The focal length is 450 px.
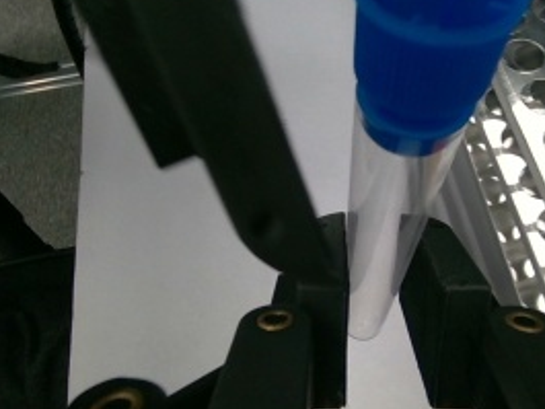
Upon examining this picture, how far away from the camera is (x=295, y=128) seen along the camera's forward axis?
0.279 m

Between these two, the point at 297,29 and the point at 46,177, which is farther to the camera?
the point at 46,177

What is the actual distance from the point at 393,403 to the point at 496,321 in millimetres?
157

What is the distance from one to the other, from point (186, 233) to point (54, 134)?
111.3 centimetres

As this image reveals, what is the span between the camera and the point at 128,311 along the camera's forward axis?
0.245 m

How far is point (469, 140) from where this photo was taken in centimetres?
23.4

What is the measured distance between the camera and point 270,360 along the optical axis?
0.200 feet

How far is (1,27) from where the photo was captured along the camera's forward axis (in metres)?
1.462

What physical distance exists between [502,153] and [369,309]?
0.443ft

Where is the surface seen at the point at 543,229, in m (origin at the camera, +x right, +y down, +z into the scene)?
(0.109, 0.010, 0.167)

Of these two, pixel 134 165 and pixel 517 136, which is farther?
pixel 134 165

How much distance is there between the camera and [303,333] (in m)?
0.067

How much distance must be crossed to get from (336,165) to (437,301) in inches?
7.62

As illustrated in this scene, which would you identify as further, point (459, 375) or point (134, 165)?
point (134, 165)

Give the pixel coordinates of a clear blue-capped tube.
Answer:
(397, 194)

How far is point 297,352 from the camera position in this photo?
0.062 m

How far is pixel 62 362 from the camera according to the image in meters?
0.351

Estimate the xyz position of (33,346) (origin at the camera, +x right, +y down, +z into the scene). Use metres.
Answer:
(-0.181, 0.109, 0.362)
